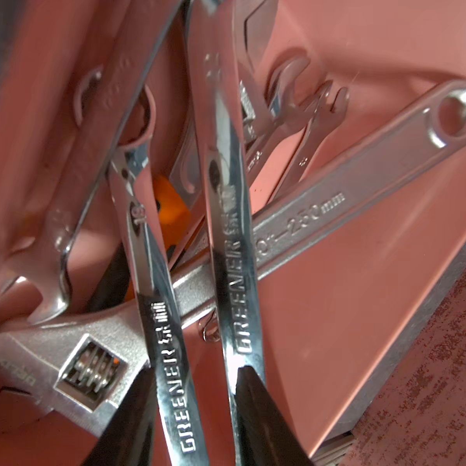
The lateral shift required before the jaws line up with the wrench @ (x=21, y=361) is 70 millimetres to the left.
